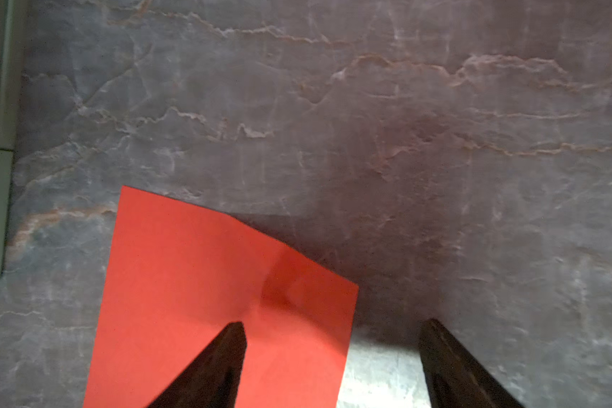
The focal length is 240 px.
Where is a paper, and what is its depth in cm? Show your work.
Position in the image: (198, 272)
Endpoints: (103, 299), (348, 342)
Span in the image = sqrt((348 - 103)^2 + (342 - 299)^2) = 249 px
Actual span ≈ 11.8 cm
Distance = focal length * actual span / span in the image = 240 * 11.8 / 249 = 11.4 cm
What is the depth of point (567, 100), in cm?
9.2
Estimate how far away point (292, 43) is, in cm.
10.3
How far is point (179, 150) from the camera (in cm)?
10.9
